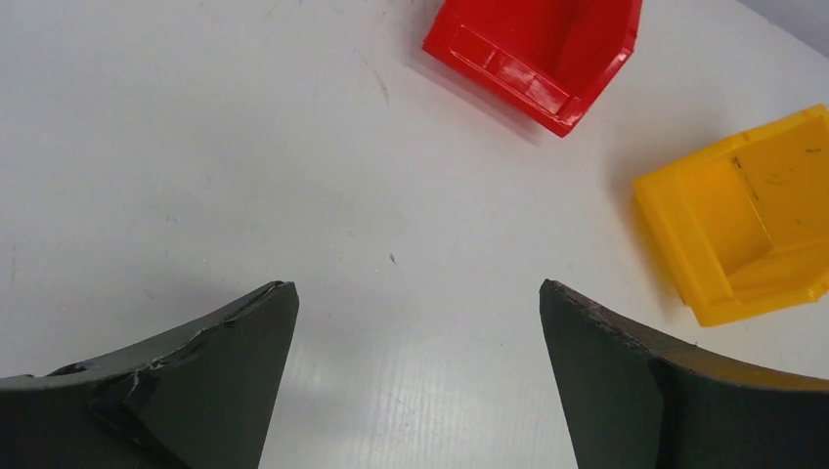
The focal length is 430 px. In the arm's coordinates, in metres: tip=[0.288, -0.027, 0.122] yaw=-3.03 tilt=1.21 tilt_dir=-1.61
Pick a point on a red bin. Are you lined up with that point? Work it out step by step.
Red bin: at (543, 49)
Where the gripper would land if lowered vertically: (343, 322)
Offset right in the picture ≈ 0.155 m
Offset up in the picture ≈ 0.234 m
Picture right, in the arm's axes = (cos(yaw), sin(yaw)) = (cos(-3.03), sin(-3.03)) = (-0.994, -0.111)
Picture up, in the arm's axes = (-sin(yaw), cos(yaw)) = (0.111, -0.994)
Move = offset right × picture right + offset up × picture up = 0.155 × (-0.994, -0.111) + 0.234 × (0.111, -0.994) = (-0.128, -0.250) m
Goal = tip + move = (0.288, -0.027) + (-0.128, -0.250) = (0.160, -0.277) m
Length of the move = √((-0.128)² + (-0.250)²) = 0.281 m
Lined up (within 0.02 m)? 0.281 ≥ 0.02, so no
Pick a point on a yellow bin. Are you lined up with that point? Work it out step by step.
Yellow bin: at (735, 204)
Where the gripper would land if lowered vertically: (343, 322)
Offset right in the picture ≈ 0.360 m
Offset up in the picture ≈ 0.122 m
Picture right, in the arm's axes = (cos(yaw), sin(yaw)) = (cos(-3.03), sin(-3.03)) = (-0.994, -0.111)
Picture up, in the arm's axes = (-sin(yaw), cos(yaw)) = (0.111, -0.994)
Move = offset right × picture right + offset up × picture up = 0.360 × (-0.994, -0.111) + 0.122 × (0.111, -0.994) = (-0.344, -0.161) m
Goal = tip + move = (0.288, -0.027) + (-0.344, -0.161) = (-0.056, -0.188) m
Length of the move = √((-0.344)² + (-0.161)²) = 0.380 m
Lined up (within 0.02 m)? 0.380 ≥ 0.02, so no
